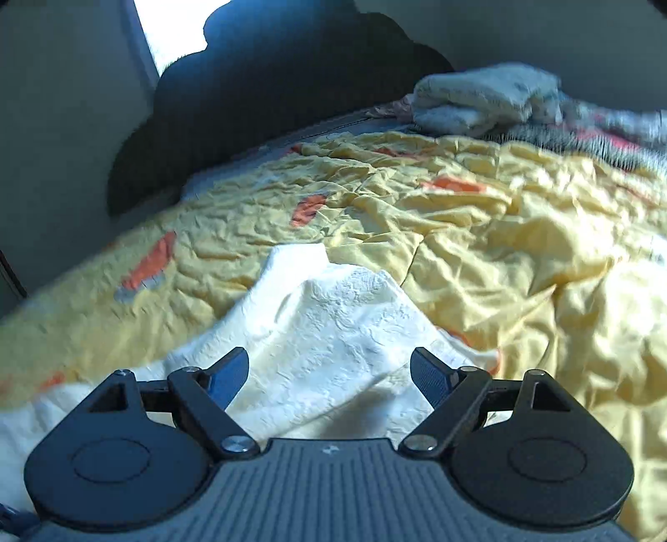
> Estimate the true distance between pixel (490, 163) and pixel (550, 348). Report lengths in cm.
About 34.1 cm.
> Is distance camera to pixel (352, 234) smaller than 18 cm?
No.
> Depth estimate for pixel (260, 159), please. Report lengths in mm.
About 1011 mm.
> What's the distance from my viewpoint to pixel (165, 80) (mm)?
About 1008 mm.
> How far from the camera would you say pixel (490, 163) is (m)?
About 0.391 m.
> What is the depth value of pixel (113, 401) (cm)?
About 6.9 cm.
